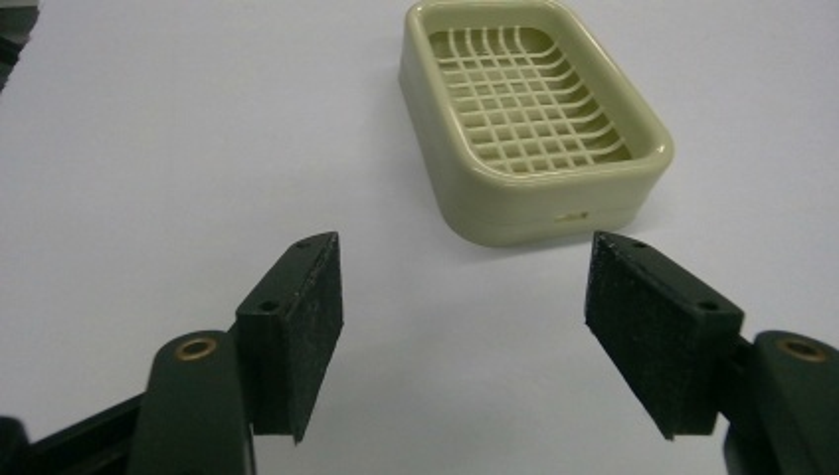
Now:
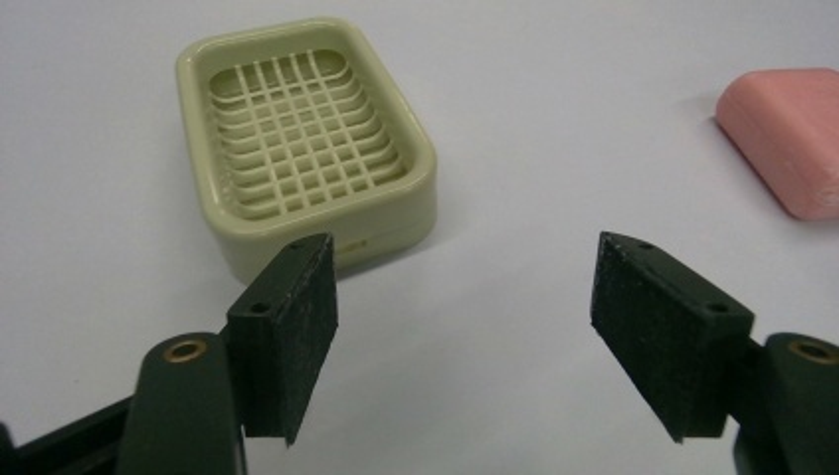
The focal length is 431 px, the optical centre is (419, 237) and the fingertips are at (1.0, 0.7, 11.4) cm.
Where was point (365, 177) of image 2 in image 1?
[583, 153]
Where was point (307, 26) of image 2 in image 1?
[524, 3]
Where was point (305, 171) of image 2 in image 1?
[525, 138]
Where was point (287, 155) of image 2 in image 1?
[506, 120]
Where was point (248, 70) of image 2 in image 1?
[458, 35]
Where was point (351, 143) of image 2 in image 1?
[565, 119]
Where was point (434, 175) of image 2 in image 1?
[669, 160]
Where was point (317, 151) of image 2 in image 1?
[534, 121]
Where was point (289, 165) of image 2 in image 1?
[509, 130]
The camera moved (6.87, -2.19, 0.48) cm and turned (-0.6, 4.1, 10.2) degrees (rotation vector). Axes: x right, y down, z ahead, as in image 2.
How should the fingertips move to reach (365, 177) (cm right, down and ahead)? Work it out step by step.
In image 1: (583, 153)
Lens distortion: small
With the camera's turn undone = (583, 153) rotated by (0.6, -4.1, -10.2) degrees = (532, 126)
Parallax in x = 532 - 365 = 167 px
Pixels from centre = 532 - 419 = 113 px
Depth = (focal length × move right - pixels from centre × move ahead) / parallax = (431 × 6.87 - 113 × 0.48) / 167 = (2960.97 - 54.24) / 167 = 2906.73 / 167 = 17.4 cm
Right of the camera = (x - centre x) × depth / focal length = (365 - 419) × 17.4 / 431 = -2.2 cm
Down from the camera = (y - centre y) × depth / focal length = (177 - 237) × 17.4 / 431 = -2.4 cm
Offset = (right, down, depth) - fingertips = (-2.2, -2.4, 17.4) - (1.0, 0.7, 11.4) = (-3.2, -3.1, 6.0) cm
If I closed now, would that point be between the fingertips? no
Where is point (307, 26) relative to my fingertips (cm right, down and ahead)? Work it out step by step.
In image 1: (524, 3)
Lens distortion: small
With the camera's turn undone = (524, 3) rotated by (0.6, -4.1, -10.2) degrees = (450, -12)
Parallax in x = 450 - 307 = 143 px
Pixels from centre = 450 - 419 = 31 px
Depth = (focal length × move right - pixels from centre × move ahead) / parallax = (431 × 6.87 - 31 × 0.48) / 143 = (2960.97 - 14.88) / 143 = 2946.09 / 143 = 20.6 cm
Right of the camera = (x - centre x) × depth / focal length = (307 - 419) × 20.6 / 431 = -5.4 cm
Down from the camera = (y - centre y) × depth / focal length = (26 - 237) × 20.6 / 431 = -10.1 cm
Offset = (right, down, depth) - fingertips = (-5.4, -10.1, 20.6) - (1.0, 0.7, 11.4) = (-6.4, -10.8, 9.2) cm
If I closed now, would that point be between the fingertips? no
